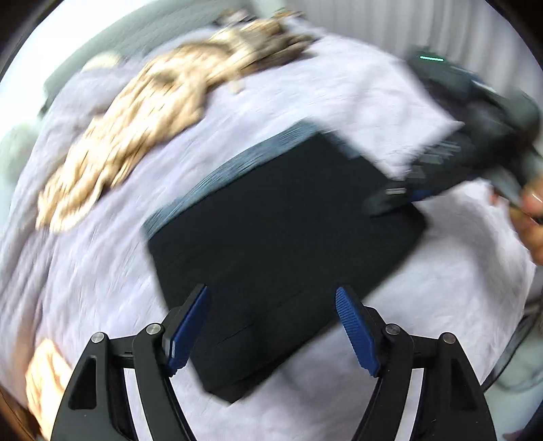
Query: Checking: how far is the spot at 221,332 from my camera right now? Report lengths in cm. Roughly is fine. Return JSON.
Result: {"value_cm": 18}
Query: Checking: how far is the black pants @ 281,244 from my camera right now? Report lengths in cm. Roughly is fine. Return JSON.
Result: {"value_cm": 20}
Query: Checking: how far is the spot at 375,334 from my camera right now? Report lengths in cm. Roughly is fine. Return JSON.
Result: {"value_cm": 7}
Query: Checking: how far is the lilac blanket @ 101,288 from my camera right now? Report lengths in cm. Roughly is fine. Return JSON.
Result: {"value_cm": 25}
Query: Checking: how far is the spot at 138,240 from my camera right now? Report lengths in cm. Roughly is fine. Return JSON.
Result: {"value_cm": 27}
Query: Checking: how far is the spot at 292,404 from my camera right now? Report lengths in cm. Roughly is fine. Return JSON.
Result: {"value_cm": 16}
